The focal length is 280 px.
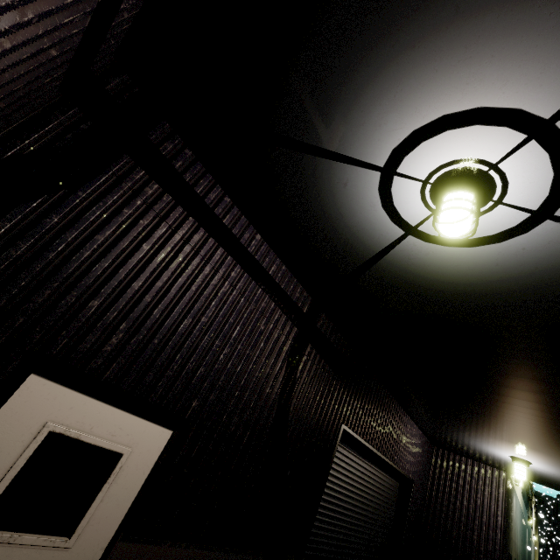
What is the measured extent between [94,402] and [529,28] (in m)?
3.89

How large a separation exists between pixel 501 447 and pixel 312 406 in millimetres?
5435

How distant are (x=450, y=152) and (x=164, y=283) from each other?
2729 mm

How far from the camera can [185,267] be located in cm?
306

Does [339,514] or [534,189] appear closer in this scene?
[534,189]

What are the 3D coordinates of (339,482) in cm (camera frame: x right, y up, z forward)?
(122, -420, 580)

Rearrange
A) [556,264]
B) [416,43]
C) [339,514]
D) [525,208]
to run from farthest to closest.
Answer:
[339,514] > [556,264] > [525,208] > [416,43]

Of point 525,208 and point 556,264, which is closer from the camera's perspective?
point 525,208

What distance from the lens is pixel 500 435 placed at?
605cm

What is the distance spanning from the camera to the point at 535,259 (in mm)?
2359

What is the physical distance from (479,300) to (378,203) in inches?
64.0

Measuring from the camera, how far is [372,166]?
7.63ft

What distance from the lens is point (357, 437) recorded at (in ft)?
18.7

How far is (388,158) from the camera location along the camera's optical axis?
2211mm

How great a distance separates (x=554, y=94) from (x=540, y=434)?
6192 millimetres

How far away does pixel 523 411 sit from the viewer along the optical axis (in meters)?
4.69

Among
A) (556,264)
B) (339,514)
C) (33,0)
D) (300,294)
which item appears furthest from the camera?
(339,514)

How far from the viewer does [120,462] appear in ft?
8.68

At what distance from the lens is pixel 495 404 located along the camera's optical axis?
4.93 metres

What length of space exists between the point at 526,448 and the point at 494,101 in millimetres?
7532

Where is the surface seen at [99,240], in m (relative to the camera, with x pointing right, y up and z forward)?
(-1.59, 0.35, 2.46)

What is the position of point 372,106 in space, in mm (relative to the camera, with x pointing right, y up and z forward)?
(646, 1216, 1960)

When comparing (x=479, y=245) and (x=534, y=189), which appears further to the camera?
(x=479, y=245)
